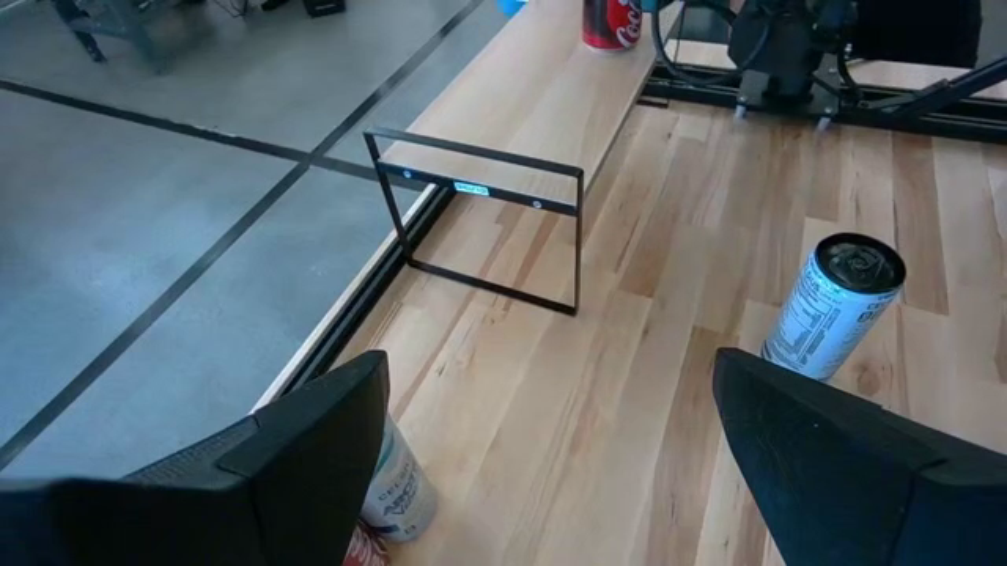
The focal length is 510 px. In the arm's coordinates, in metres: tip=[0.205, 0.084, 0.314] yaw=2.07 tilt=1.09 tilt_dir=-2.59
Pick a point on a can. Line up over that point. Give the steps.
Can: pixel (852, 280)
Going straight down, the gripper lands: below the picture
Error right in the picture ≈ 0.195 m
Error up in the picture ≈ 0.164 m
Picture right, in the arm's axes = (cos(yaw), sin(yaw)) = (cos(2.07), sin(2.07)) = (-0.479, 0.878)
Picture up, in the arm's axes = (-sin(yaw), cos(yaw)) = (-0.878, -0.479)
Move = error right * picture right + error up * picture up = 0.195 * (-0.479, 0.878) + 0.164 * (-0.878, -0.479) = (-0.237, 0.093) m
Target = tip + move = (0.205, 0.084) + (-0.237, 0.093) = (-0.032, 0.177) m
Length of the move = sqrt((-0.237)^2 + 0.093^2) = 0.255 m
Lined up before moving (within 0.02 m)? 0.255 >= 0.02, so no
